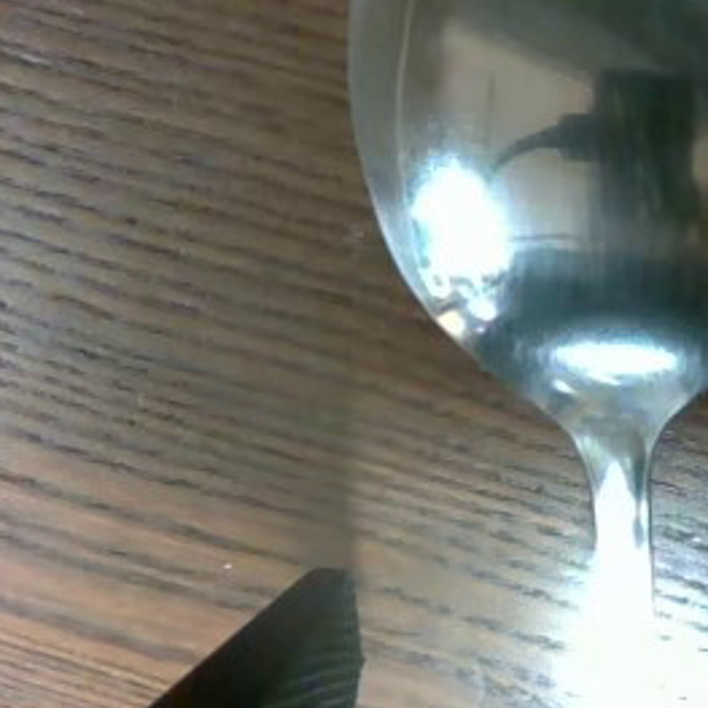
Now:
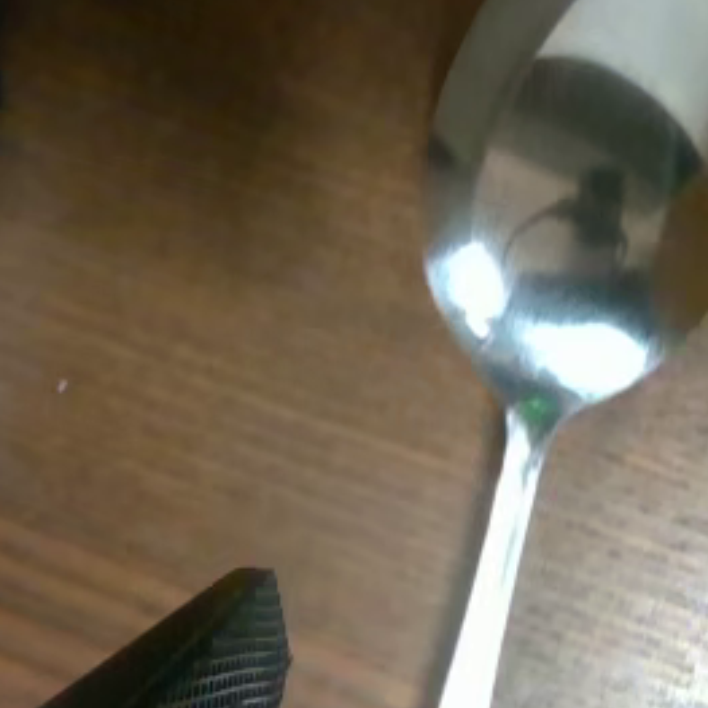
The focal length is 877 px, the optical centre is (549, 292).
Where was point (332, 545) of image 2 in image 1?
out of view
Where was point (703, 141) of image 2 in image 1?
moved
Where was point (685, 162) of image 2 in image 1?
moved
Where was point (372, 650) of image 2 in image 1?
out of view
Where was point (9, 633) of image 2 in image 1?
out of view
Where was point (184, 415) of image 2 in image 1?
out of view
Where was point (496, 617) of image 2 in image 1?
out of view
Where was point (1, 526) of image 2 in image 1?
out of view
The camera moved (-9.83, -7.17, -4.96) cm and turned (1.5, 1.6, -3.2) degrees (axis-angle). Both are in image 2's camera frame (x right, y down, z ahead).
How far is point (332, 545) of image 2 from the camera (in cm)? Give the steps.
In image 1: out of view, so can't triangulate
Estimated depth ≈ 14.2 cm
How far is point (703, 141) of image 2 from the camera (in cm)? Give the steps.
In image 1: it moved, so can't triangulate
Estimated depth ≈ 11.6 cm
